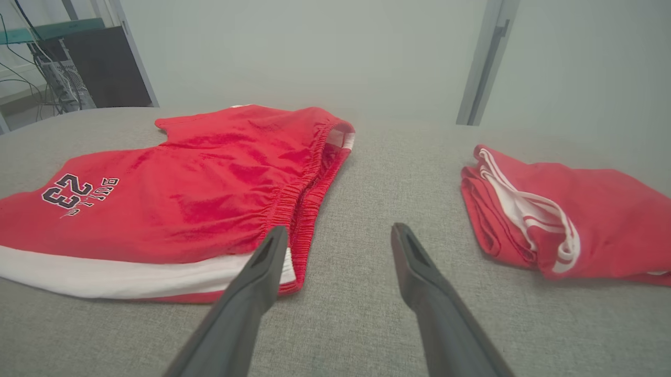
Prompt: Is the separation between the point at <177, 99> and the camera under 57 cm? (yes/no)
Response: No.

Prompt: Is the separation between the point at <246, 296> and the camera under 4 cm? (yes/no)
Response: No.

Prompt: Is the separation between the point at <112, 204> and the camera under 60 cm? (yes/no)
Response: Yes.

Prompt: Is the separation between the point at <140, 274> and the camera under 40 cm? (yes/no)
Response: Yes.

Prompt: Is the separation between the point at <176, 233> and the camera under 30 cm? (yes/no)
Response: Yes.

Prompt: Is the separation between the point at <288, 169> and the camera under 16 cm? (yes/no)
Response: No.

